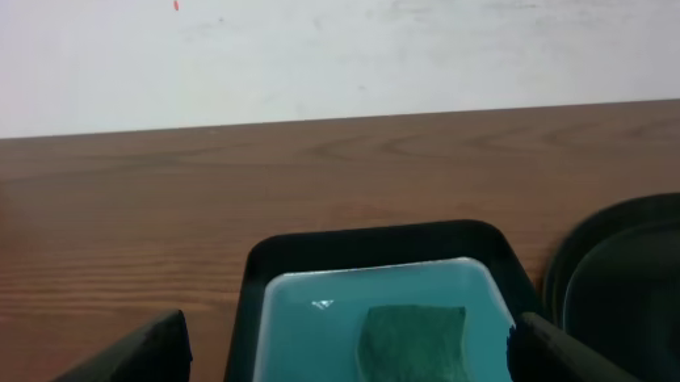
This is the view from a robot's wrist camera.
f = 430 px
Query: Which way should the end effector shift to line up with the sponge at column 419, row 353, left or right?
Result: right
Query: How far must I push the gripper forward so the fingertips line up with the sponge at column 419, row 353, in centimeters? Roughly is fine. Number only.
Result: 10
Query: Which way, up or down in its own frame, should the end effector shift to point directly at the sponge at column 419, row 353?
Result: down
